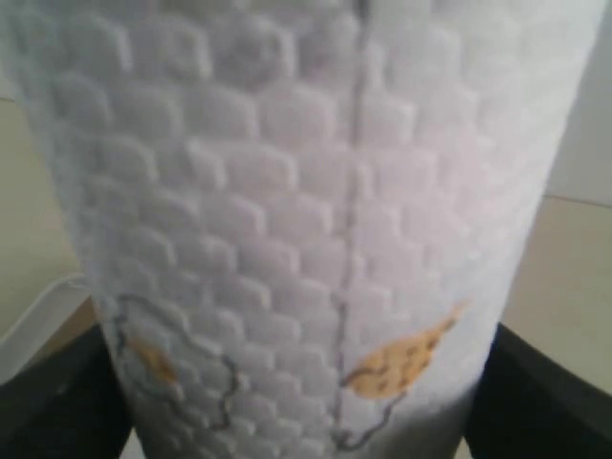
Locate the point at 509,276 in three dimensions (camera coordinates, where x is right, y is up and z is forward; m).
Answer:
(0.030, -0.010, 0.070)

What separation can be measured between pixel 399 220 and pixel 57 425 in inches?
2.49

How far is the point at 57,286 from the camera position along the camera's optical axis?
1.411ft

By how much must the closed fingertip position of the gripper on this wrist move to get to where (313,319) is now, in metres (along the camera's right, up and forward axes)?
(0.002, 0.019, -0.066)

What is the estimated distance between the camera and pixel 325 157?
0.042m

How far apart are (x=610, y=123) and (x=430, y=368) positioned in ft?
1.452

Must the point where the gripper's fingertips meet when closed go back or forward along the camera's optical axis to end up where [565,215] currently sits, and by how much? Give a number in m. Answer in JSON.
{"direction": "forward", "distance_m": 0.343}

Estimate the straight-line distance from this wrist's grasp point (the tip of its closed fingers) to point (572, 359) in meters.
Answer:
0.315

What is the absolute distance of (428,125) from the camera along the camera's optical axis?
42mm

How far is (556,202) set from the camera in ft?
1.566

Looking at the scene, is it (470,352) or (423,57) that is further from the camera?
(470,352)

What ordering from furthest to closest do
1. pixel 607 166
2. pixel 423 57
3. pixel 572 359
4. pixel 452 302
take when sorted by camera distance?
pixel 607 166
pixel 572 359
pixel 452 302
pixel 423 57

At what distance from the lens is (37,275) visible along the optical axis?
445 mm

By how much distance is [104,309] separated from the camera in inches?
2.65

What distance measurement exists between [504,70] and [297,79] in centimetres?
1.9

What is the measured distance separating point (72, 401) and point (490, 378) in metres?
0.078

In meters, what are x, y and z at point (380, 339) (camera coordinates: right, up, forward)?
(0.009, -0.016, 0.058)

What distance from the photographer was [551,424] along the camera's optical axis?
0.246ft

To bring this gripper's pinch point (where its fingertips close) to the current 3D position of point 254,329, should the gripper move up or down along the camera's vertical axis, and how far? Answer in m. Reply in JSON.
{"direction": "up", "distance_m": 0.018}

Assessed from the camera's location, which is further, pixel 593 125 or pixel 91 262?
pixel 593 125

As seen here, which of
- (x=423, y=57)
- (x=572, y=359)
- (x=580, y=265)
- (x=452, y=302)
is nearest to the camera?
(x=423, y=57)

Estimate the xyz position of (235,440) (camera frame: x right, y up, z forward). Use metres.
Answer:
(-0.010, -0.034, 0.071)

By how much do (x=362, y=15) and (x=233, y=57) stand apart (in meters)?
0.010

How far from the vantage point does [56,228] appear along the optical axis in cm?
49.4

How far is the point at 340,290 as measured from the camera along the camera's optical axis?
52 millimetres
